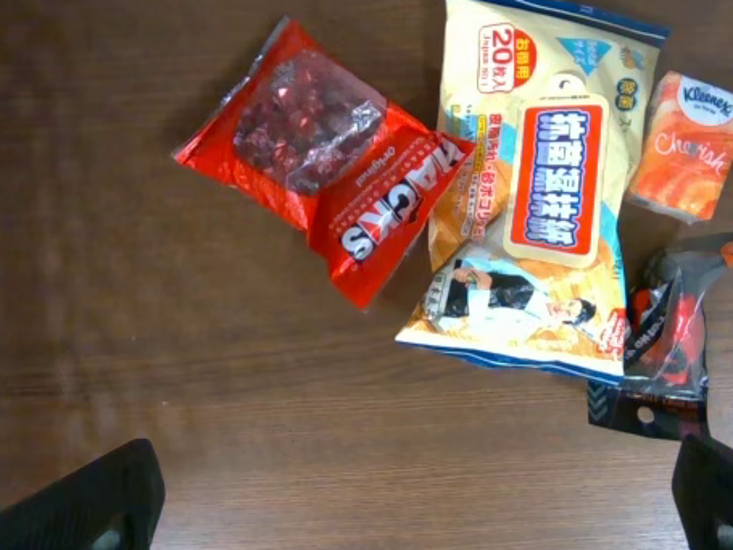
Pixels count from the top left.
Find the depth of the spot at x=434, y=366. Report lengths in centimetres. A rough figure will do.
33
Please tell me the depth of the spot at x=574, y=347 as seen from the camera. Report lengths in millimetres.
285
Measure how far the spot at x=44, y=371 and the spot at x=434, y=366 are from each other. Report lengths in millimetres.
256
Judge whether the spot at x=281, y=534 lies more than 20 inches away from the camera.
no
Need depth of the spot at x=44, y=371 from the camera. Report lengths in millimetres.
364
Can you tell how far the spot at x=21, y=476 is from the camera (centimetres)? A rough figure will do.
37
